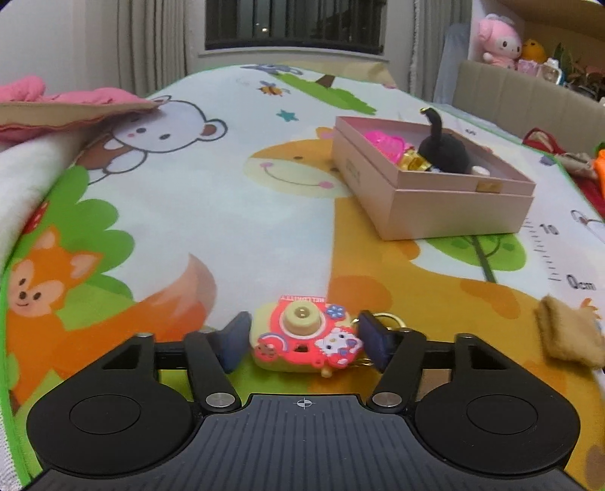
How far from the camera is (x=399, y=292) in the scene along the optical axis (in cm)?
19.1

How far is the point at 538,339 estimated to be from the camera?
0.489 ft

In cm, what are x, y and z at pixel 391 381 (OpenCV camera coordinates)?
(2.4, 3.6, 6.9)

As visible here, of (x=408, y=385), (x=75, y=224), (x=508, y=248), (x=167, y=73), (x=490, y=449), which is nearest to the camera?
(x=490, y=449)

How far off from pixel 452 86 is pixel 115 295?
236.2 cm

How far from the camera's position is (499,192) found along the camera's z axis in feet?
0.755

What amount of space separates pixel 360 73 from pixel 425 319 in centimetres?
92.8

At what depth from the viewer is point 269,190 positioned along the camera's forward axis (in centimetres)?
30.4

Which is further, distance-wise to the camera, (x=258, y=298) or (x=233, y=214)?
(x=233, y=214)

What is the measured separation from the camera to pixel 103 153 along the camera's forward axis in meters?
0.302

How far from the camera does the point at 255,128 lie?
1.461 feet

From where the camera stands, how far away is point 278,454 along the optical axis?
0.044 m

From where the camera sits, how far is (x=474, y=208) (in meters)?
0.236

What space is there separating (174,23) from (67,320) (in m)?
2.005

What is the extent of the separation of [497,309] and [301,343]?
0.155m

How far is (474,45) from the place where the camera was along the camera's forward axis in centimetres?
109.6

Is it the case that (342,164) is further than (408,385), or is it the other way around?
(342,164)

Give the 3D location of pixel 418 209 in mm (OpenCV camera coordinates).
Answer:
(97, -35, 225)

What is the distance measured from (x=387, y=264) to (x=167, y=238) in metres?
0.188

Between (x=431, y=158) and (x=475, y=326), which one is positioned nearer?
(x=475, y=326)

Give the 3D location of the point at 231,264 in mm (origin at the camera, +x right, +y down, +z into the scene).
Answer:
(-56, 11, 213)

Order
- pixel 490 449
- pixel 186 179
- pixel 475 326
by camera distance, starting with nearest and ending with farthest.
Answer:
pixel 490 449 → pixel 475 326 → pixel 186 179

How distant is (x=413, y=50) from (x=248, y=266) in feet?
8.020
